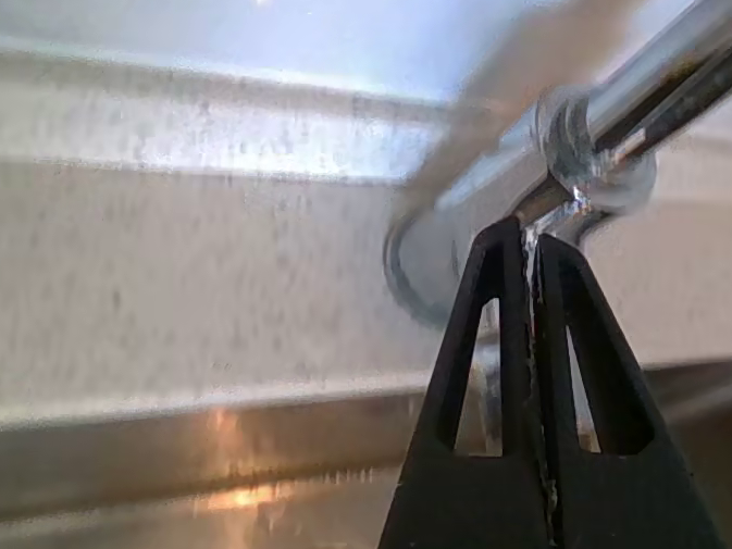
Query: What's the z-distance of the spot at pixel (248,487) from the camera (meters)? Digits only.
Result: 0.437
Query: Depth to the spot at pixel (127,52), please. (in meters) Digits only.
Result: 0.228
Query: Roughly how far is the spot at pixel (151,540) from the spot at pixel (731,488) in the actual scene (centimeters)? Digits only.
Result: 35.4
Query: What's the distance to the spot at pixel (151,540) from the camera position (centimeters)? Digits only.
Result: 41.2
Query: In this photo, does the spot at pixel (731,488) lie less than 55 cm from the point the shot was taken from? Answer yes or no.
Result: Yes.
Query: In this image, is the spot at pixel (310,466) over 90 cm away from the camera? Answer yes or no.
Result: No.
